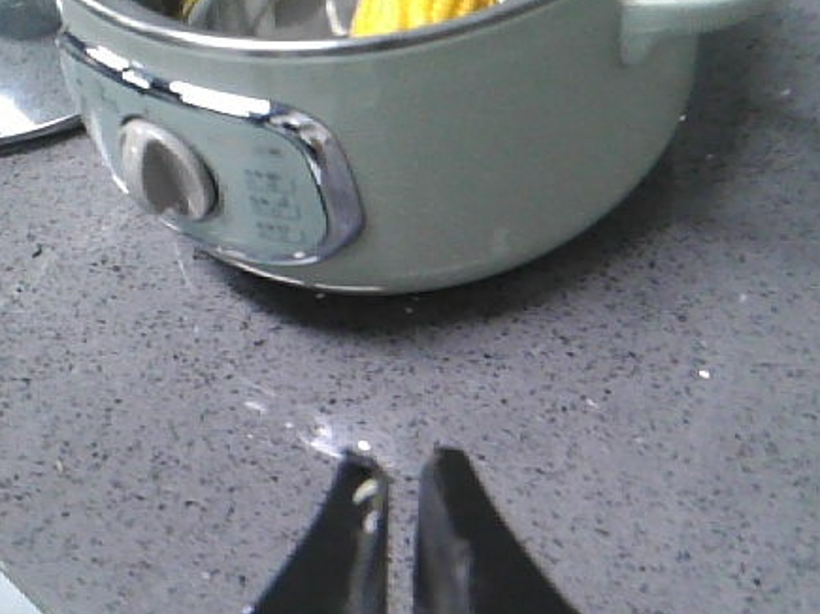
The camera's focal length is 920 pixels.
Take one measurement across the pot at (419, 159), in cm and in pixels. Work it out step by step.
True size ≈ 21.4 cm
Opposite edges: (63, 65), (694, 65)
Apparent size = 694 − 63 = 631 px
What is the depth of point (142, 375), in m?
0.354
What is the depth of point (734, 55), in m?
0.420
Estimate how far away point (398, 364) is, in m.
0.342
